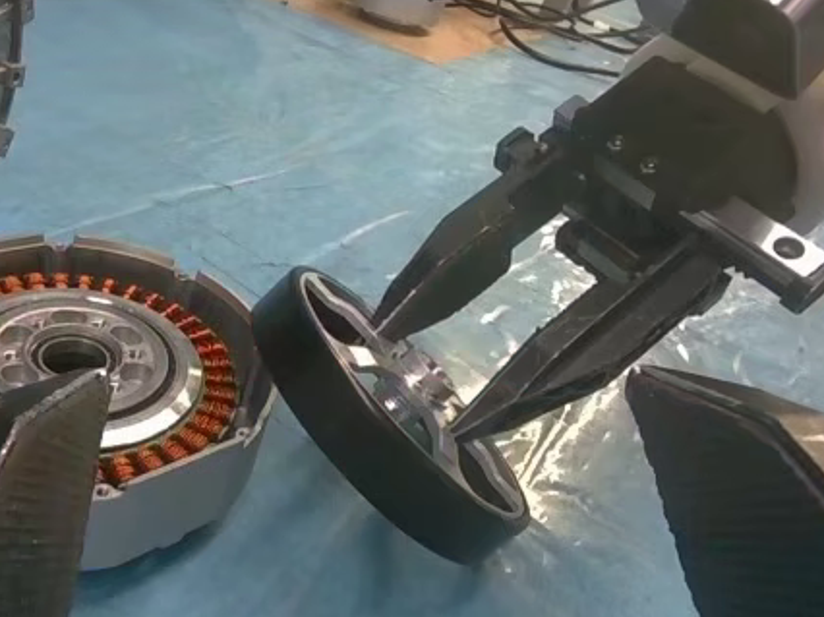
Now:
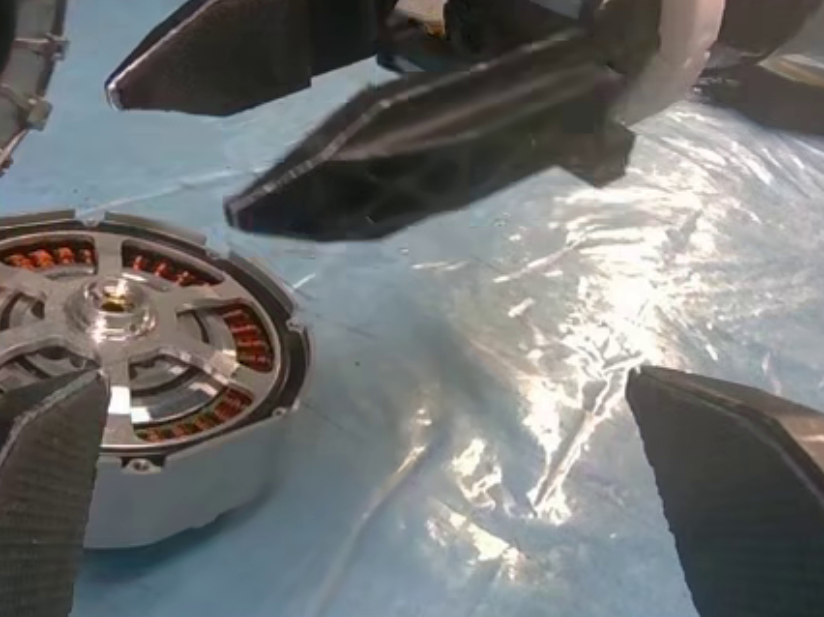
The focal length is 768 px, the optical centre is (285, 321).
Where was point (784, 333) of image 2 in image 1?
[756, 331]
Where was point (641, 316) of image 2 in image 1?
hidden
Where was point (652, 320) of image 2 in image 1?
hidden
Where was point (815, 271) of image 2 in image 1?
hidden
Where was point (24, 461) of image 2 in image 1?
on the gripper
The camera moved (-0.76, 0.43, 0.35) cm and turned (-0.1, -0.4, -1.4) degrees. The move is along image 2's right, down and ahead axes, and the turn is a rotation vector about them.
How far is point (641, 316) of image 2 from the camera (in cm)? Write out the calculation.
Match in image 1: hidden, so can't triangulate
Depth: about 31.7 cm
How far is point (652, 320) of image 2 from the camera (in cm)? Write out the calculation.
Match in image 1: hidden, so can't triangulate
Depth: about 31.6 cm
